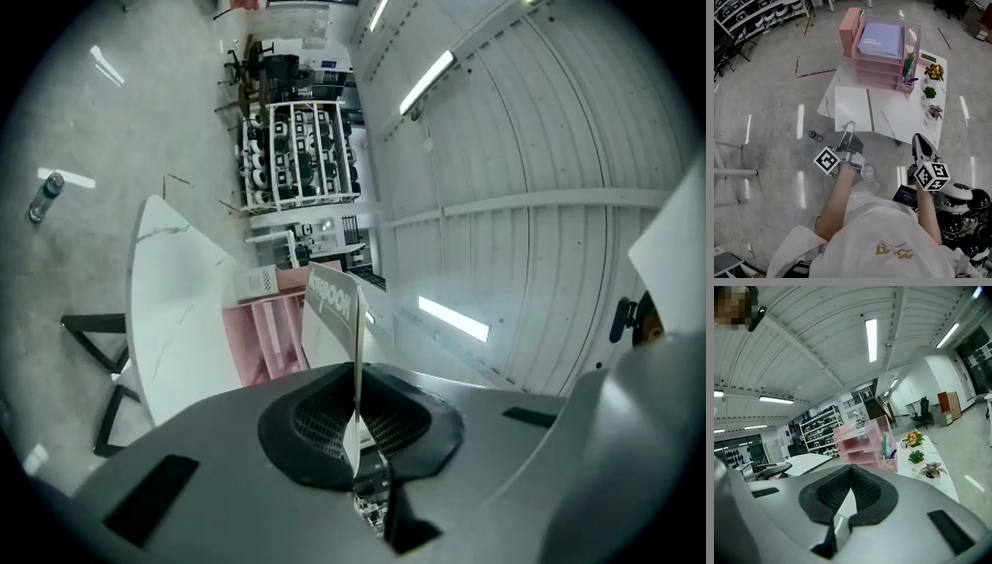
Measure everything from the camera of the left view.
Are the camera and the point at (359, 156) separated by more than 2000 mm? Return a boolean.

true

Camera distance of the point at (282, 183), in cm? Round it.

246 cm

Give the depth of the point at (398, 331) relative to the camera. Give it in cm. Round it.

403 cm

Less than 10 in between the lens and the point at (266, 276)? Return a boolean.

false

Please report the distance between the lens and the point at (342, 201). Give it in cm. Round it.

301 cm

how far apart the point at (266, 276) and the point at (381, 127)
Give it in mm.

3953 mm

